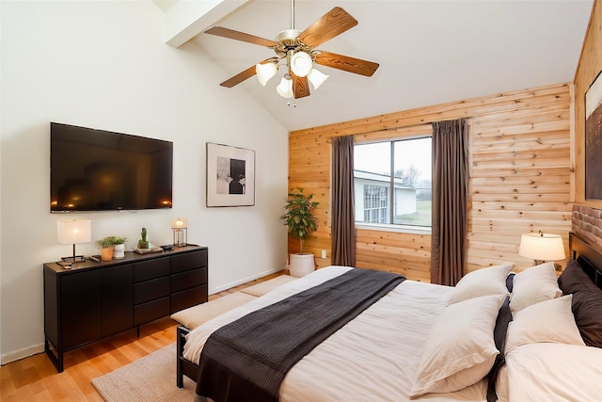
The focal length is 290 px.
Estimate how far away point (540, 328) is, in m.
1.34
